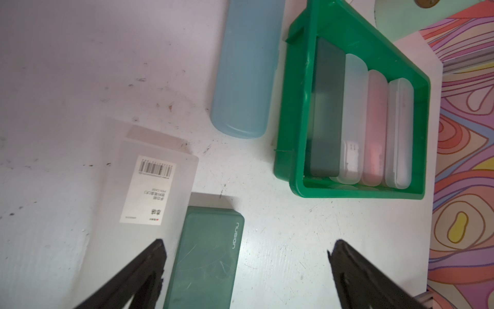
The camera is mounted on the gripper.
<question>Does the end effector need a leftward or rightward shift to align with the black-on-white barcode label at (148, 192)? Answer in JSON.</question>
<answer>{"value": "left"}</answer>
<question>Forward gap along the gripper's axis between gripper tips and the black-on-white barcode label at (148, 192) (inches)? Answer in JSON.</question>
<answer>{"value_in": 2.4}</answer>
